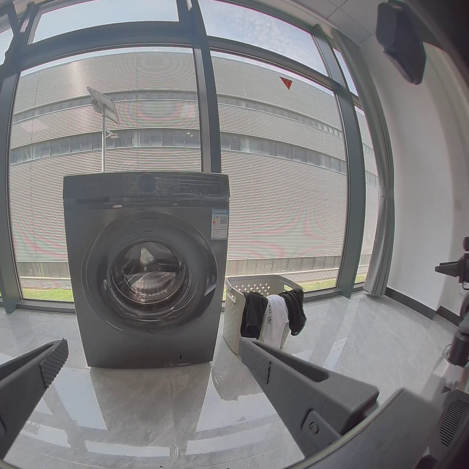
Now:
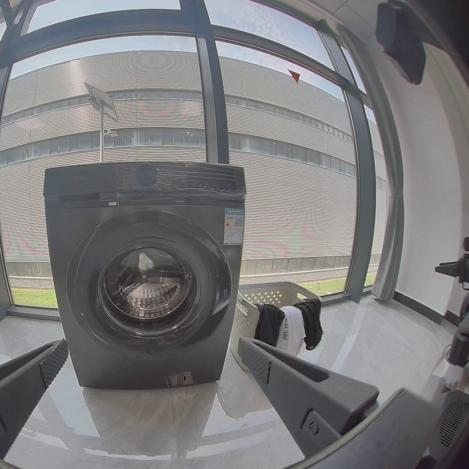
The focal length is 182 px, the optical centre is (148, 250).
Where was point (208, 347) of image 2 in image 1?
[200, 328]
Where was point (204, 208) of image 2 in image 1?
[194, 209]
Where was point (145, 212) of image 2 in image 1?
[146, 213]
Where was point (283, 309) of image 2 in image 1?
[268, 297]
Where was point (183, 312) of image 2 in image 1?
[179, 297]
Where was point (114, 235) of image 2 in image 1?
[121, 231]
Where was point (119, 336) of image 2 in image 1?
[124, 317]
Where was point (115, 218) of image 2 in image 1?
[122, 217]
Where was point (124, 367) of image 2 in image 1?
[128, 346]
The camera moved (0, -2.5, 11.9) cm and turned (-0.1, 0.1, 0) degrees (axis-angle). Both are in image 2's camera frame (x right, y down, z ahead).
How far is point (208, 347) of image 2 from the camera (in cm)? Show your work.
In image 1: (200, 328)
Lens distortion: too large to triangulate
Estimated depth ≈ 59.9 cm
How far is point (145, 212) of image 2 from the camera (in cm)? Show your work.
In image 1: (146, 213)
Lens distortion: small
With the camera's turn undone = (146, 213) rotated by (0.1, -0.1, 0) degrees = (146, 213)
Parallax in x = 146 - 145 = 1 px, too small to triangulate
Estimated depth ≈ 49.1 cm
